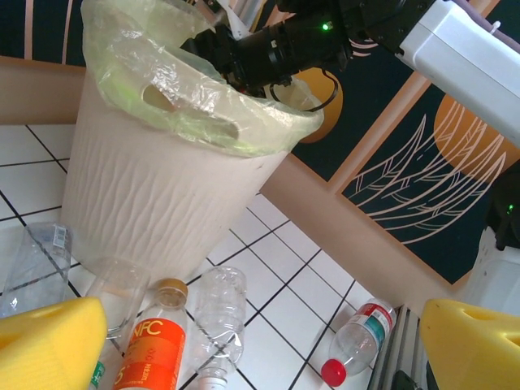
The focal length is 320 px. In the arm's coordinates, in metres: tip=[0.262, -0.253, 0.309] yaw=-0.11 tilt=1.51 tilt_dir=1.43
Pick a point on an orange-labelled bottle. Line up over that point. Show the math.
Orange-labelled bottle: at (154, 353)
Where the gripper would land: below the picture
Error right in the picture ~ 0.014 m
Error up in the picture ~ 0.128 m
Picture right, in the arm's axes = (cos(yaw), sin(yaw)) = (cos(-0.11), sin(-0.11)) = (0.994, -0.110)
Picture up, in the arm's axes = (-sin(yaw), cos(yaw)) = (0.110, 0.994)
Move = error right * picture right + error up * picture up = 0.014 * (0.994, -0.110) + 0.128 * (0.110, 0.994) = (0.028, 0.126) m
Goal = tip + move = (0.262, -0.253) + (0.028, 0.126) = (0.290, -0.127) m
Distance to move = sqrt(0.028**2 + 0.126**2) = 0.129 m
Already lined up (within 0.02 m)? 0.129 >= 0.02, so no
